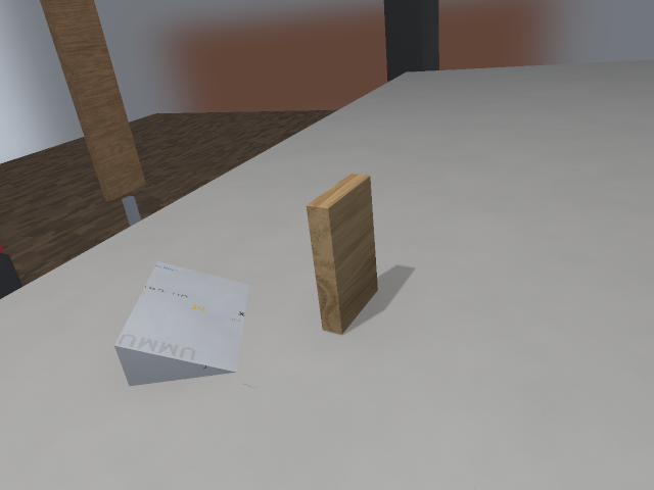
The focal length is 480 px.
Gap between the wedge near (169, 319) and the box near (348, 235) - 0.05 meters
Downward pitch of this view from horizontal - 26°
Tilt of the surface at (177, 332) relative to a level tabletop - 25°
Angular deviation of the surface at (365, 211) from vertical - 0°
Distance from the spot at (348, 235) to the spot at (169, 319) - 0.11 meters
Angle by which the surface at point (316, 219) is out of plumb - 0°
